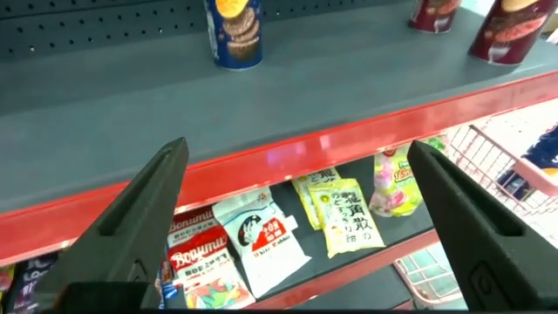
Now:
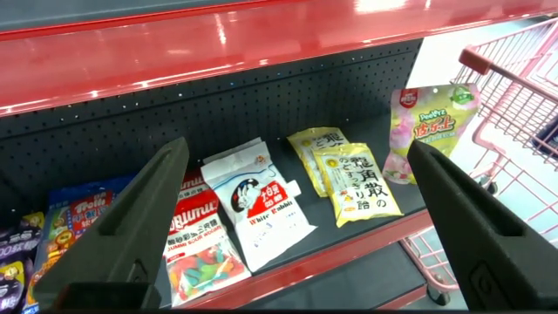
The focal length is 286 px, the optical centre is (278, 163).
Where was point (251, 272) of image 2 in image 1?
[255, 298]
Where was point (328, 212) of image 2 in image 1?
[321, 243]
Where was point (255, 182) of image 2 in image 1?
[258, 219]
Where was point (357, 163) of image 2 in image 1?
[346, 198]
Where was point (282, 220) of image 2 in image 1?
[281, 252]
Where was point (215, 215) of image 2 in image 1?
[225, 250]
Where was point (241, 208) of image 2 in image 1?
[247, 242]
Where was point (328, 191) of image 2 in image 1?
[321, 224]
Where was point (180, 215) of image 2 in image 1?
[195, 249]
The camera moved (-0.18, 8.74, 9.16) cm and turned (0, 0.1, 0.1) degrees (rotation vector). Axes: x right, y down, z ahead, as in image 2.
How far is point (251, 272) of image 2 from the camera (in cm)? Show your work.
Same point in image 1: (255, 298)
Lens distortion: small
With the camera's turn undone = (255, 298) rotated by (0, -0.1, -0.1) degrees = (255, 298)
Parallax in y = 298 - 272 = 26 px
Pixels from centre = 298 - 163 = 135 px
Depth = (focal length × move down - pixels from centre × move ahead) / parallax = (286 × 8.74 - 135 × 9.16) / 26 = (2499.64 - 1236.6) / 26 = 1263.04 / 26 = 48.6 cm
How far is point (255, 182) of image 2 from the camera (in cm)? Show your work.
Same point in image 1: (258, 219)
Lens distortion: small
With the camera's turn undone = (258, 219) rotated by (0, -0.1, -0.1) degrees = (258, 219)
Parallax in y = 219 - 182 = 37 px
Pixels from centre = 219 - 163 = 56 px
Depth = (focal length × move down - pixels from centre × move ahead) / parallax = (286 × 8.74 - 56 × 9.16) / 37 = (2499.64 - 512.96) / 37 = 1986.68 / 37 = 53.7 cm
